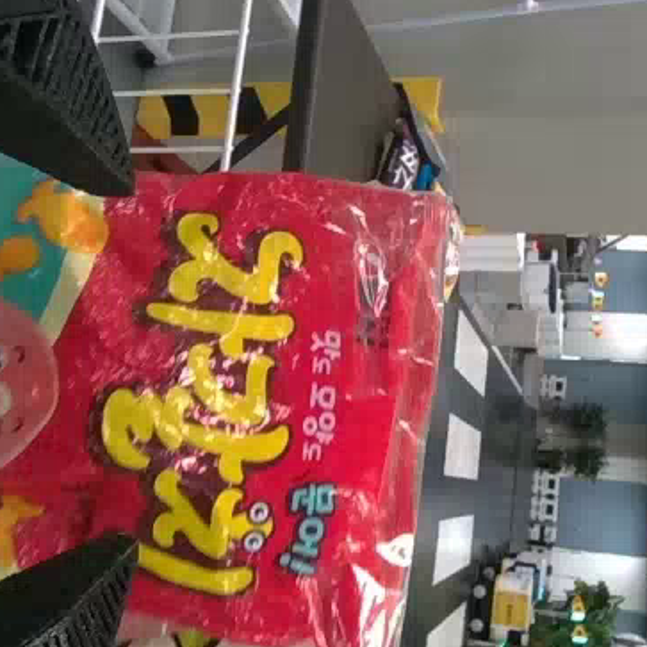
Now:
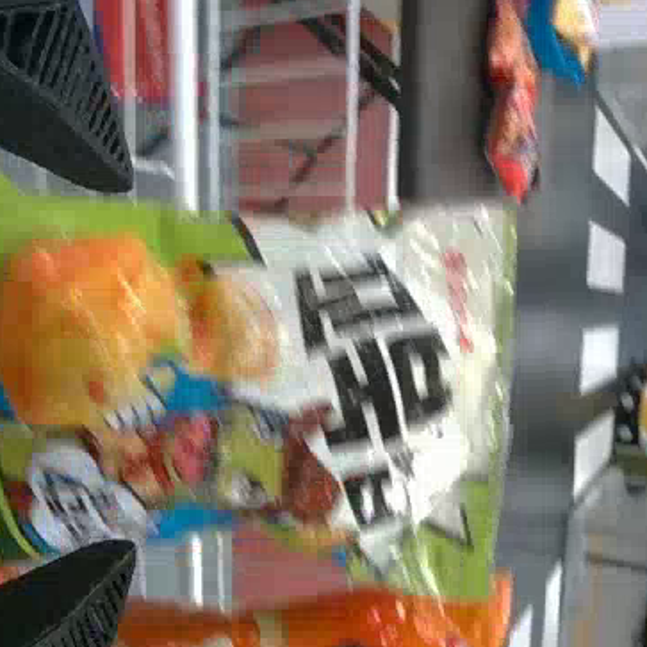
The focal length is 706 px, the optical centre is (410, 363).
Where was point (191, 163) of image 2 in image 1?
out of view
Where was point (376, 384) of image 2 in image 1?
out of view
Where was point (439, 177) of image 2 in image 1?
hidden
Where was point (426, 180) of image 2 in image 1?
hidden
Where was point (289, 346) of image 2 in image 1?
out of view
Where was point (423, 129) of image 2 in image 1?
hidden
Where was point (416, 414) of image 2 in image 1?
out of view
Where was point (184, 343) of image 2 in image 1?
out of view
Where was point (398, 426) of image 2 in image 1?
out of view
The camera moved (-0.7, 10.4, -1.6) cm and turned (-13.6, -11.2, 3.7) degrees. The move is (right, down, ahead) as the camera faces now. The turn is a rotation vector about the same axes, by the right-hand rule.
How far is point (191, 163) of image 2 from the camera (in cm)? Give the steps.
Match in image 1: out of view, so can't triangulate
Estimated depth ~ 35.5 cm
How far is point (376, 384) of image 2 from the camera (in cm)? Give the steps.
Match in image 1: out of view, so can't triangulate
Estimated depth ~ 26.7 cm
